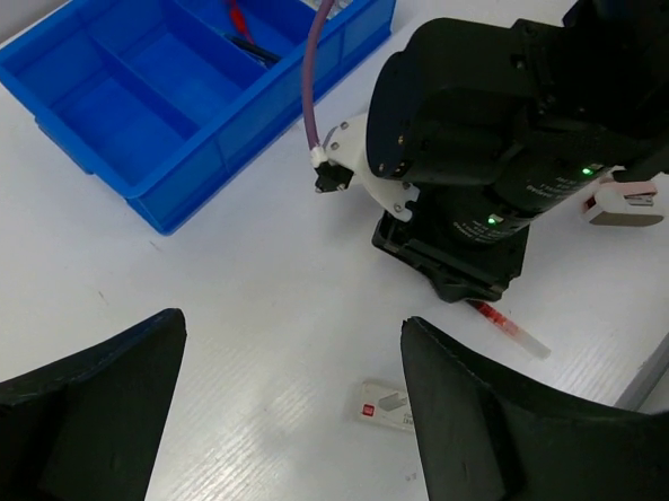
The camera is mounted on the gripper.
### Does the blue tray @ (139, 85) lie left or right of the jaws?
The answer is left.

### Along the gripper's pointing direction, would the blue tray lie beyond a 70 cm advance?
No

